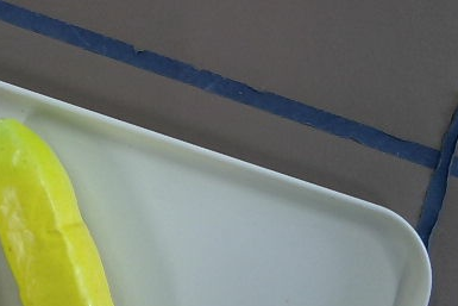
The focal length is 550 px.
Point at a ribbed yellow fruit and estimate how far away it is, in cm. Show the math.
Position in the image: (50, 249)
Opposite edges: (6, 255), (88, 232)
Span in the image = sqrt((88 - 6)**2 + (255 - 232)**2) = 85 px
Real span ~ 3.7 cm
Depth = focal length * real span / span in the image = 550 * 3.7 / 85 = 23.9 cm
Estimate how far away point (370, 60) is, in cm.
28.4
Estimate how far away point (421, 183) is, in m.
0.279
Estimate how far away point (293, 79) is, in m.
0.282
